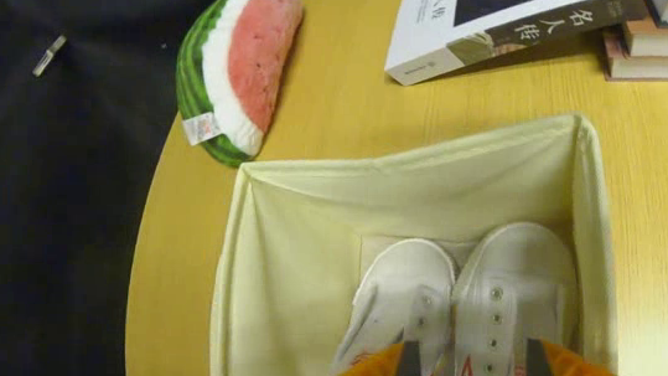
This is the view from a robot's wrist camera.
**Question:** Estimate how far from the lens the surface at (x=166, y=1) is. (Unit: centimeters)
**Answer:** 72.6 centimeters.

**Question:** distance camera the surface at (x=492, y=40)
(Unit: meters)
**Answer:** 0.322 meters.

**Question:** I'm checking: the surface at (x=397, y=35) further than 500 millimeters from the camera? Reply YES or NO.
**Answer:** NO.

